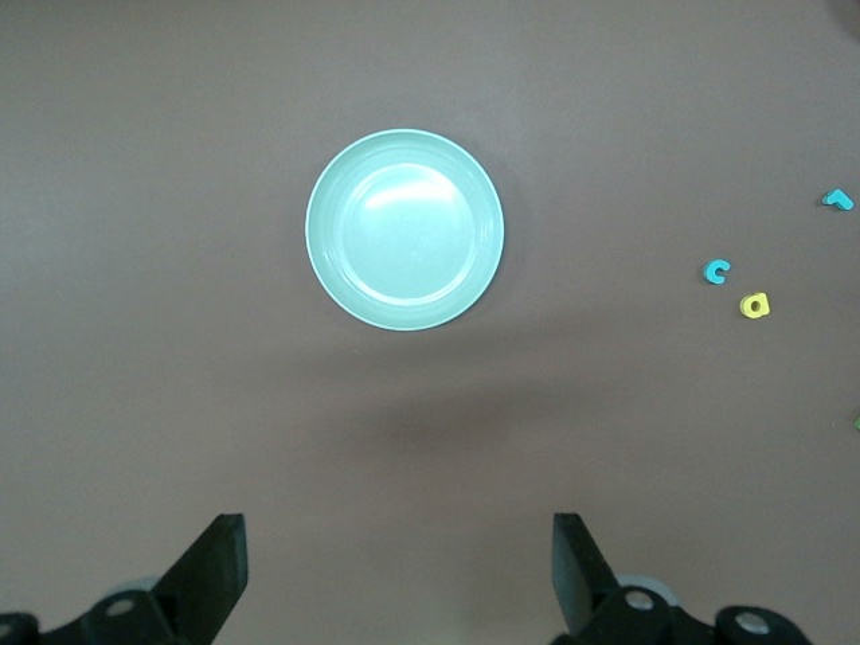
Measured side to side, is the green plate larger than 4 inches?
yes

